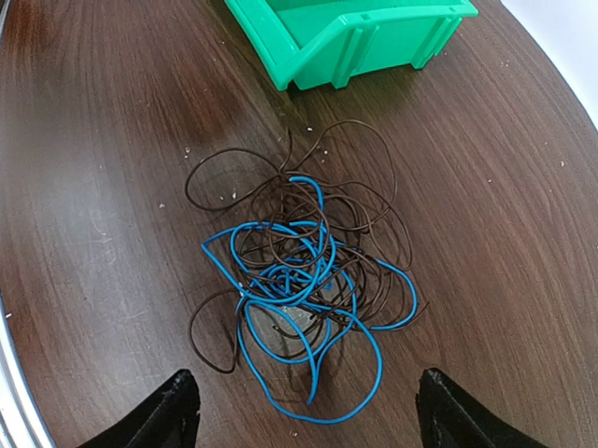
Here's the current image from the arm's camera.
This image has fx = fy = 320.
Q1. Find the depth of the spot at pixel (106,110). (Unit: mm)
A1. 209 mm

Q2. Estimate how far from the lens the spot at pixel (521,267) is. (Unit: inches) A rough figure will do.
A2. 9 in

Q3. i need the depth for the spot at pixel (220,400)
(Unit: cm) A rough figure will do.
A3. 17 cm

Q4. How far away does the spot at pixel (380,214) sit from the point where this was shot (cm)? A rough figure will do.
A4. 22 cm

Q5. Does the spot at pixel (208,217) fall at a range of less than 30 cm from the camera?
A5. yes

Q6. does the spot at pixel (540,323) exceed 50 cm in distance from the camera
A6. no

